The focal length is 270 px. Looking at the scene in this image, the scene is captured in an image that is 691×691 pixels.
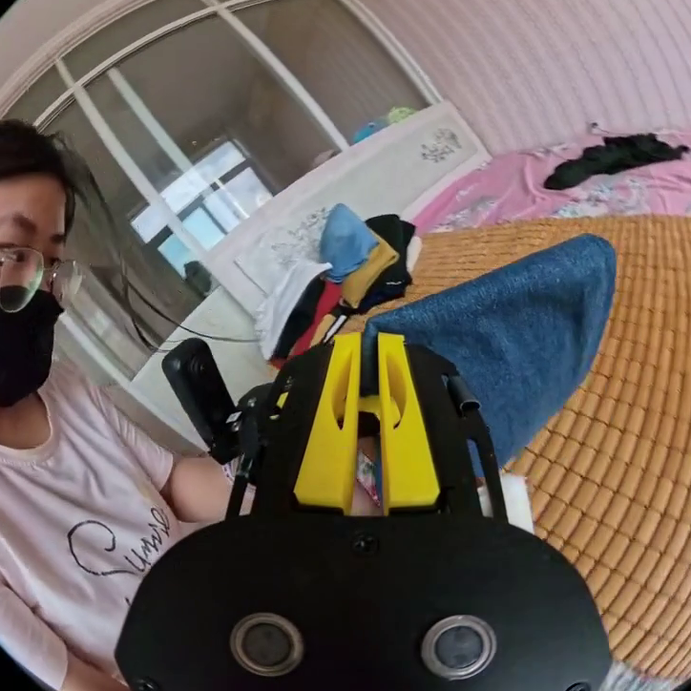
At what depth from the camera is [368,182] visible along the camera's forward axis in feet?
4.805

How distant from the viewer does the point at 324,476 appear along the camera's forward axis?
0.064 metres

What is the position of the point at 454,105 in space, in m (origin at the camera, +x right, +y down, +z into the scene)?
(0.821, -1.865, 1.438)

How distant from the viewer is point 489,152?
1.575 metres

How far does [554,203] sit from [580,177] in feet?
0.790

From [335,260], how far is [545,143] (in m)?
1.753

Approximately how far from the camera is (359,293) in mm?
1005

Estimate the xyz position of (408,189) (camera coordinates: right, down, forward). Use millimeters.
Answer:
(402, -1011, 1516)

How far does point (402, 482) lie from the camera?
0.202ft

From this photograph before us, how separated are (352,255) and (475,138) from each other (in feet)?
5.537

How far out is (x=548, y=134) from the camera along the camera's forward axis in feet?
3.613

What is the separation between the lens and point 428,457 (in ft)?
0.216

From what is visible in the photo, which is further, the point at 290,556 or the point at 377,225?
the point at 377,225

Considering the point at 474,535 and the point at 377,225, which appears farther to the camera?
the point at 377,225

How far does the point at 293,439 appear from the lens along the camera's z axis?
7.3 centimetres

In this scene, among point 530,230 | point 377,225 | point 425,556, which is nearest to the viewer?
point 425,556

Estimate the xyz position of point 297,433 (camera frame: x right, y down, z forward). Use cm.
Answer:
(-1.4, 2.5, 7.4)

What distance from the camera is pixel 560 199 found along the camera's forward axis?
0.711 metres

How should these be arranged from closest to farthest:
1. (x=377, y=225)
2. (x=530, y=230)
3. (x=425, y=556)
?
(x=425, y=556) < (x=530, y=230) < (x=377, y=225)

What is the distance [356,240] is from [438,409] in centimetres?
99.0

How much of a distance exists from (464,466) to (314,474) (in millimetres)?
39

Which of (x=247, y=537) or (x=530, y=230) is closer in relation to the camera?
(x=247, y=537)
